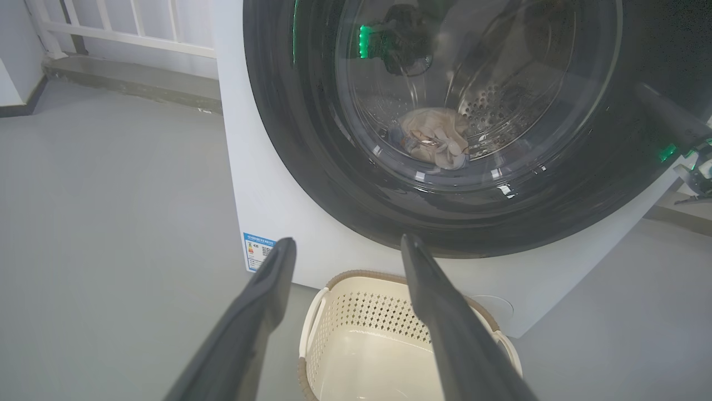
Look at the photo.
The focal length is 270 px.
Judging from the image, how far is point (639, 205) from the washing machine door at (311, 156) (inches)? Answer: 17.4 in
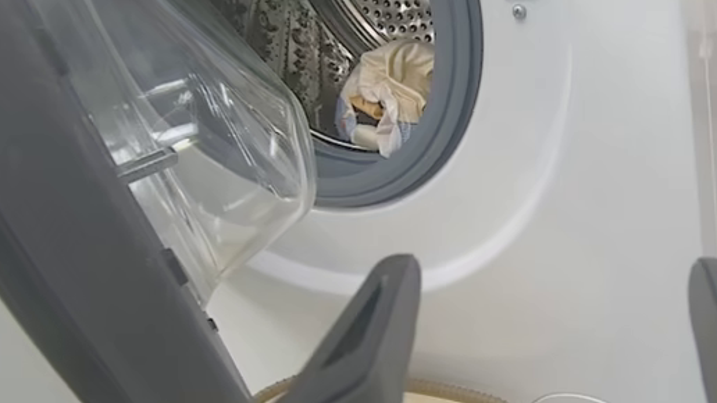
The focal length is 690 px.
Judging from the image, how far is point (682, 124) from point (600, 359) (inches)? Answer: 8.5 in
